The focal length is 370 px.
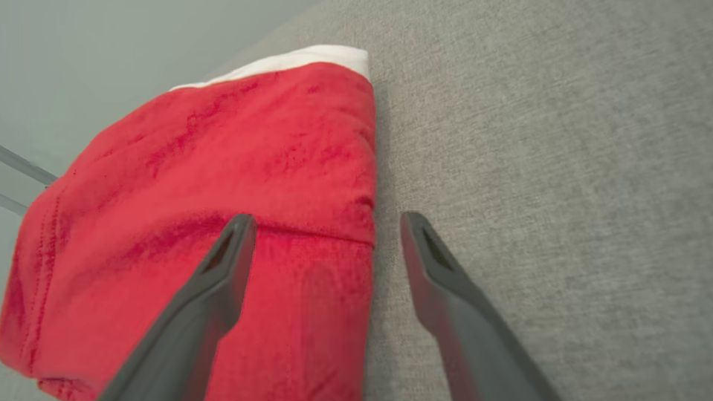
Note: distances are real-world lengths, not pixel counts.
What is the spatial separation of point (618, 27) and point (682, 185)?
0.070 m

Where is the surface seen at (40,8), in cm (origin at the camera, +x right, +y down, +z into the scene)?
(-58.1, -35.7, 59.4)

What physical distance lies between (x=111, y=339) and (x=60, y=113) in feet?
3.119

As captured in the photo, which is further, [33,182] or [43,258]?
[33,182]

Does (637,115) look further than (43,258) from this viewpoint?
No

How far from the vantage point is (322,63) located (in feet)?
0.537

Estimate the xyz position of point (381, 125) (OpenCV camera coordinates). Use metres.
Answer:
(0.012, -0.036, 0.180)

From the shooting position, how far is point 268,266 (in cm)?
12.7

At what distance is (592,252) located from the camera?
113mm

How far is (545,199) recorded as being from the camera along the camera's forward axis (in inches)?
4.99

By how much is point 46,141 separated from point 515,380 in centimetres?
118.7

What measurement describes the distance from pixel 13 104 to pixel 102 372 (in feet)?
3.322

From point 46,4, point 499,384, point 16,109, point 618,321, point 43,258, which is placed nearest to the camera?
point 499,384

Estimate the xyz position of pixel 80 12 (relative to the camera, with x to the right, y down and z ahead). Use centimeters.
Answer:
(-50.7, -34.8, 60.7)

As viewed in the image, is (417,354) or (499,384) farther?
(417,354)

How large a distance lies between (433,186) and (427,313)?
69mm

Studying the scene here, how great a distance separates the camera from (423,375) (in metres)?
0.119

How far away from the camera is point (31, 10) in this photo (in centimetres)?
59.3

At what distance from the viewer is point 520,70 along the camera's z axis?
0.515ft

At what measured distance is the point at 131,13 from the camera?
0.615 meters

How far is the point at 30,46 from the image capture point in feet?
2.141

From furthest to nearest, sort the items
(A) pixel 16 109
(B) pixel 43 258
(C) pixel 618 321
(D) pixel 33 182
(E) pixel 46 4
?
1. (D) pixel 33 182
2. (A) pixel 16 109
3. (E) pixel 46 4
4. (B) pixel 43 258
5. (C) pixel 618 321

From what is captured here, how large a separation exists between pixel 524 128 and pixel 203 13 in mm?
662
